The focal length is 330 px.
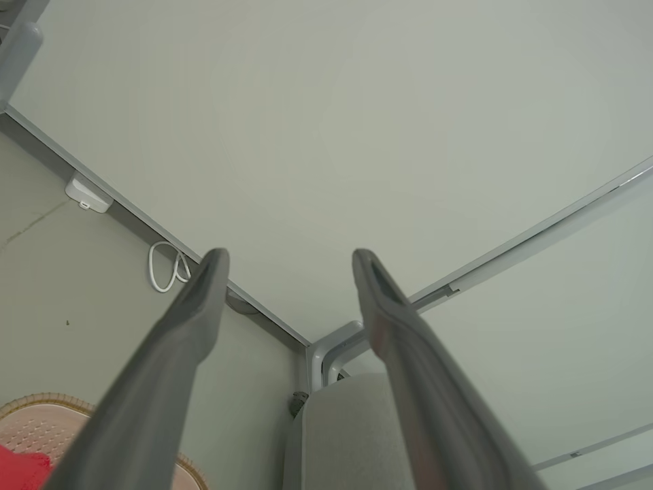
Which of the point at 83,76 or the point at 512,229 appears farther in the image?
the point at 512,229

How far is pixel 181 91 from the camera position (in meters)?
0.60

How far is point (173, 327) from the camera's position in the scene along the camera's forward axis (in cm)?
7.6

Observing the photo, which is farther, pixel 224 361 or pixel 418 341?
pixel 224 361

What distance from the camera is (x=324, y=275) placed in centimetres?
86.6

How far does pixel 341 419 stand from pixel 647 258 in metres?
0.87

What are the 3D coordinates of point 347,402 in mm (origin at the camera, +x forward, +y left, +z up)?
(693, -41, -323)

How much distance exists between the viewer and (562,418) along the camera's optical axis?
1.28 metres

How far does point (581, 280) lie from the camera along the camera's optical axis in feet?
2.97

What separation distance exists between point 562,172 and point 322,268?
57.3 centimetres

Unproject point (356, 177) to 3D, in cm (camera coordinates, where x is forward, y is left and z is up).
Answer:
(71.5, -6.4, 14.5)

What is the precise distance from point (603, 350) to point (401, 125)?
992 mm

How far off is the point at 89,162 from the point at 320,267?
57.1 centimetres

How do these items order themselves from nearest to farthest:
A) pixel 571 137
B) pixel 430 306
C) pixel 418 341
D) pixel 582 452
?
pixel 418 341, pixel 571 137, pixel 430 306, pixel 582 452

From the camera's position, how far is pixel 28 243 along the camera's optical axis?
1.827 ft

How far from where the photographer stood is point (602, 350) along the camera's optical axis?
1.07 metres

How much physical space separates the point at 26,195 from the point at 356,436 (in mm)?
788

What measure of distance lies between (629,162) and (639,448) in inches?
43.87

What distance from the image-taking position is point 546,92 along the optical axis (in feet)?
2.10

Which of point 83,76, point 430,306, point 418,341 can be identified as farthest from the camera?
point 430,306

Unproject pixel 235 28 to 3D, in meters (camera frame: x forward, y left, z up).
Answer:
(0.545, 0.157, 0.373)

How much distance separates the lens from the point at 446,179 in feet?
2.39
